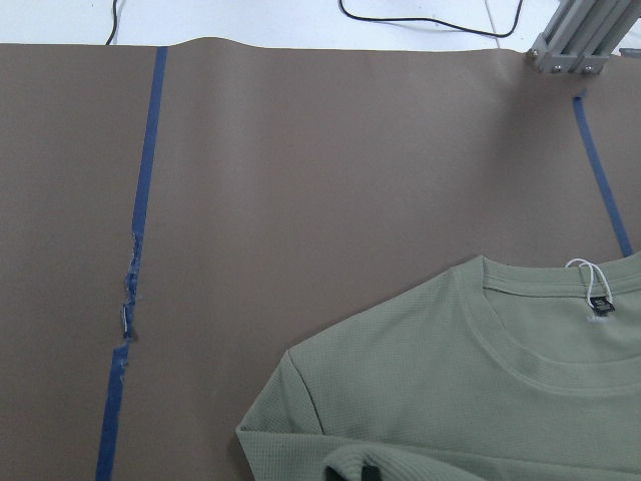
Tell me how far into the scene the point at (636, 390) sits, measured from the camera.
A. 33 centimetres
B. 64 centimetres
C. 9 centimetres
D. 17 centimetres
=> A. 33 centimetres
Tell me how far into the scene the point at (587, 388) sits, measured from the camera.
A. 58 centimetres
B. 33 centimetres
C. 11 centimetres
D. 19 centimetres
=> B. 33 centimetres
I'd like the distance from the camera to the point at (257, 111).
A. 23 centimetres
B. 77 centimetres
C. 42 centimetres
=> C. 42 centimetres
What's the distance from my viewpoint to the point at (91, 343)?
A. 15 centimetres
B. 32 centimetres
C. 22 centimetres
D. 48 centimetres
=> B. 32 centimetres
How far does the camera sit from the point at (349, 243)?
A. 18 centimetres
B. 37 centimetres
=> B. 37 centimetres
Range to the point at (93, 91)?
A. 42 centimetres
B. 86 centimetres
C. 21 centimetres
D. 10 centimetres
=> A. 42 centimetres
